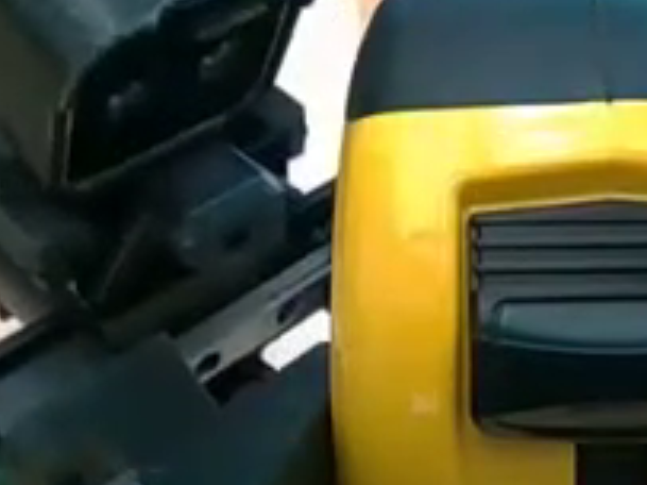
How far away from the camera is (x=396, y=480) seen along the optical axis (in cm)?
7.9

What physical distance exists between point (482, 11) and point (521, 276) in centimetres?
2.4

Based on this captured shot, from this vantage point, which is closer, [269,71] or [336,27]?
[269,71]

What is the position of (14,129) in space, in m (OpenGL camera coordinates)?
(-0.048, 0.018, -0.175)

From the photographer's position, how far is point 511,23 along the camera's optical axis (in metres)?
0.083

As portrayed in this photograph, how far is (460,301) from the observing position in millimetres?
76

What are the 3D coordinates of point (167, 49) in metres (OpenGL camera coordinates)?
(-0.023, 0.030, -0.163)

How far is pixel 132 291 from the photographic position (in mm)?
189

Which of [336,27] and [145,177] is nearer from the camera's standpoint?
[145,177]

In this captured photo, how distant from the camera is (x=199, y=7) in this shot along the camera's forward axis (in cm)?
16.0

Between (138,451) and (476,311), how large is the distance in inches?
3.99

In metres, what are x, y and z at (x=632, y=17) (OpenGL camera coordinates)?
(0.025, 0.019, -0.082)

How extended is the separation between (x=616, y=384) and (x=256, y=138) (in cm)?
13.7

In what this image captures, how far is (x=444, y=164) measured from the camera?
7.6cm

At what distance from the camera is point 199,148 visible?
194 mm

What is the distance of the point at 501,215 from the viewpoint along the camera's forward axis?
2.99 inches

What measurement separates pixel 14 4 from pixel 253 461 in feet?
0.326

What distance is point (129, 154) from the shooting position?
0.182 metres
